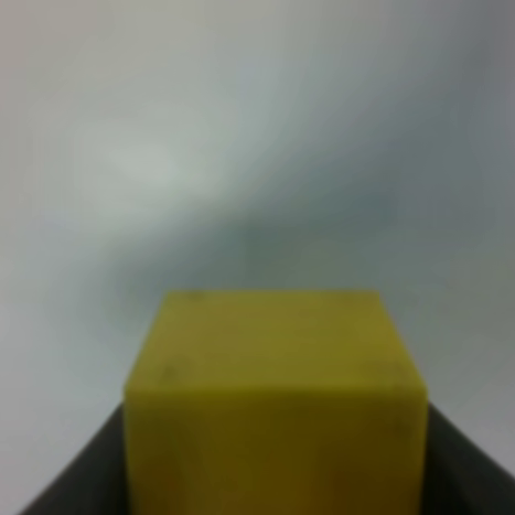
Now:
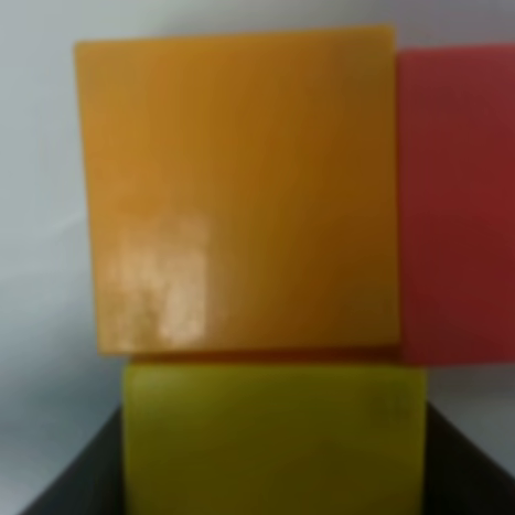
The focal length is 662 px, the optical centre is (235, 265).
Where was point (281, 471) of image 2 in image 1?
out of view
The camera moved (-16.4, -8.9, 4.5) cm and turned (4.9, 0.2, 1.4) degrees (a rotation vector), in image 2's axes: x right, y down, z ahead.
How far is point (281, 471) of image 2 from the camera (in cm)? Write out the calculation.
Same point in image 1: out of view, so can't triangulate
Estimated depth: about 9.6 cm
